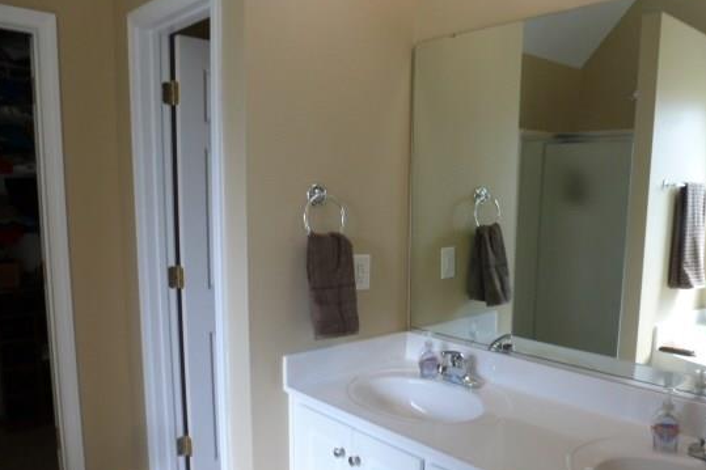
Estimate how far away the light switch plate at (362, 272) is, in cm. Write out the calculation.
Opposite edges: (362, 253), (362, 290)
True size ≈ 13.3 cm
Apparent size = 290 - 253 = 37 px
Focal length ≈ 580 px
Depth = focal length * true size / apparent size = 580 * 13.3 / 37 = 208.5 cm
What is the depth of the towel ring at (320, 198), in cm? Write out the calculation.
Opposite edges: (312, 184), (311, 231)
True size ≈ 15.5 cm
Apparent size = sqrt((312 - 311)^2 + (231 - 184)^2) = 47 px
Depth = focal length * true size / apparent size = 580 * 15.5 / 47 = 191.3 cm
